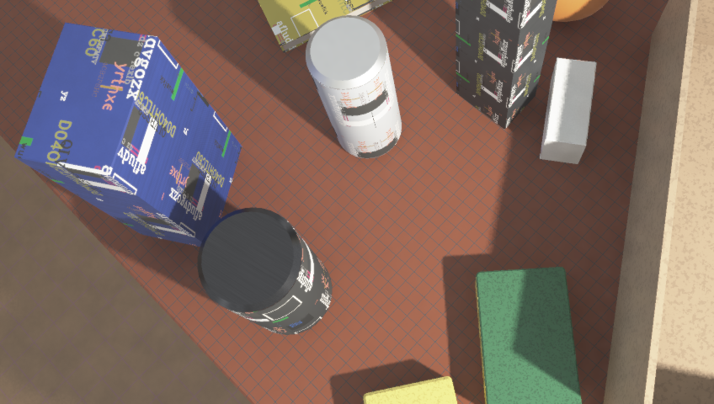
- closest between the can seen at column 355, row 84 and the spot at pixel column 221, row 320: the can seen at column 355, row 84
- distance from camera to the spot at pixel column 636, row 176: 542 millimeters
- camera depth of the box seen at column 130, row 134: 425 millimeters
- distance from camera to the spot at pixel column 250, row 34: 635 millimeters
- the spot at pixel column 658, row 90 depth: 516 millimeters
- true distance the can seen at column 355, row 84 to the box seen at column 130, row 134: 140 millimeters
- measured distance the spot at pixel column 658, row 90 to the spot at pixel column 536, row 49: 98 millimeters
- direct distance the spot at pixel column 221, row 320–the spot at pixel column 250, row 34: 246 millimeters
